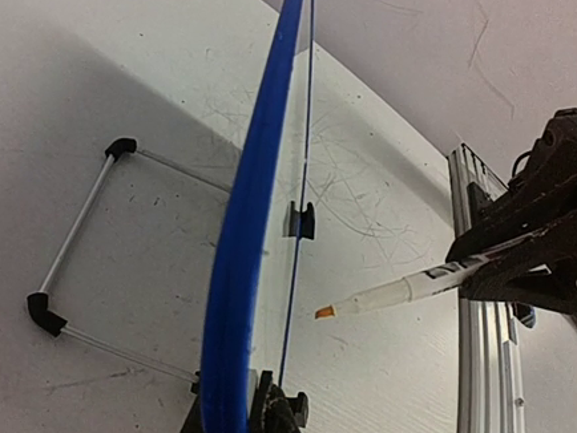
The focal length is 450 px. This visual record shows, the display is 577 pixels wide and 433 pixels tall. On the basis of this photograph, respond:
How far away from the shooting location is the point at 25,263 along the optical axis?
222mm

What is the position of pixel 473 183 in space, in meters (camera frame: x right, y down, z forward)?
(0.302, -0.048, 0.696)

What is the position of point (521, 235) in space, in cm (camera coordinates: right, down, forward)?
(9.3, 0.9, 16.5)

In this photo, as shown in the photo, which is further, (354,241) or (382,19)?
(382,19)

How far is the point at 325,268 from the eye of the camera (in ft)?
1.244

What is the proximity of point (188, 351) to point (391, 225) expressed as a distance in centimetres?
29.6

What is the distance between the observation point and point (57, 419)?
0.189 m

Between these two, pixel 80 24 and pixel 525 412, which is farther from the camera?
pixel 525 412

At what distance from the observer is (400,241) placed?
484 mm

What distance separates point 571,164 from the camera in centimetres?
16.9

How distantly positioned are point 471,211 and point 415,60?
0.258 metres

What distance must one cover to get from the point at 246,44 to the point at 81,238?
36.5 centimetres

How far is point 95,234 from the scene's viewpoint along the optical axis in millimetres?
263

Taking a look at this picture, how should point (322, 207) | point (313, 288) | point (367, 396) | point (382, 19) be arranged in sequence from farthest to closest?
point (382, 19) → point (322, 207) → point (313, 288) → point (367, 396)

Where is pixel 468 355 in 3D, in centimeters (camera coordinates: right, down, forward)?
(19.0, 14.7, 43.8)

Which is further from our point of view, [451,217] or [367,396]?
[451,217]

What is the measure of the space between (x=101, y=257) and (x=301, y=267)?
0.161 m

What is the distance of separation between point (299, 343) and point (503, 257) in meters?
0.188

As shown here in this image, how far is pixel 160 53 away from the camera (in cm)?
40.9

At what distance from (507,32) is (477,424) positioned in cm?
56.7

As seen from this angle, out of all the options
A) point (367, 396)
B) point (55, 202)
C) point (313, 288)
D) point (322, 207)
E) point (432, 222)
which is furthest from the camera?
point (432, 222)

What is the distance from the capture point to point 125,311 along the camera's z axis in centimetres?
24.8

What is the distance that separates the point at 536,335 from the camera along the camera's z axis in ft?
1.875
